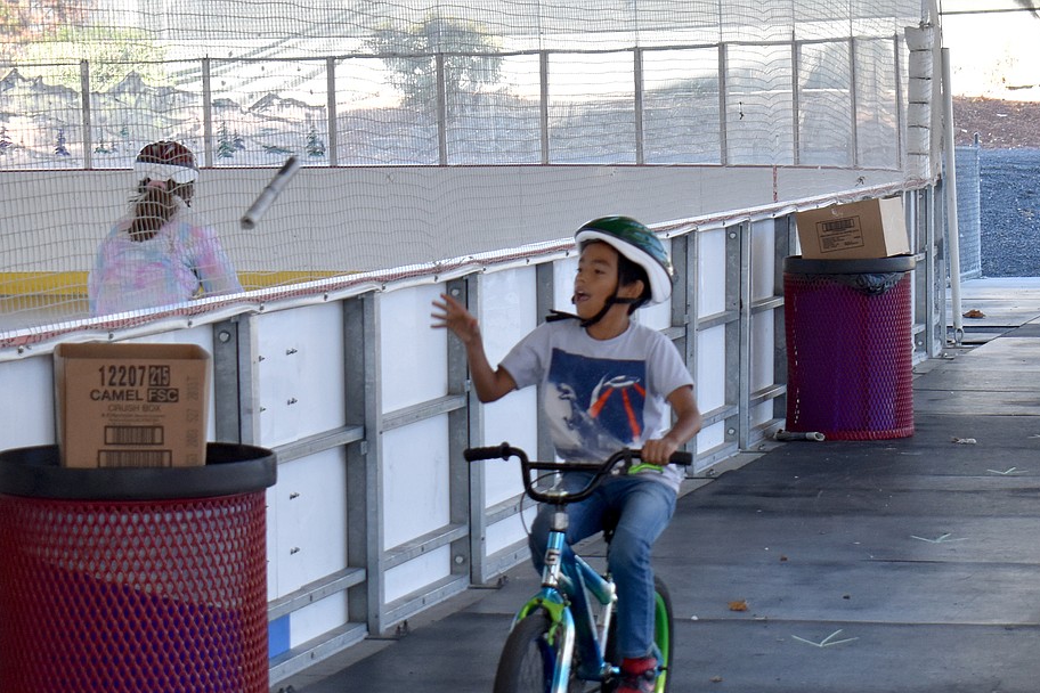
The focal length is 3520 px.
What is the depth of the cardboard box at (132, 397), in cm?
826.3
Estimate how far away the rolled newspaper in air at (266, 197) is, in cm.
1171.5
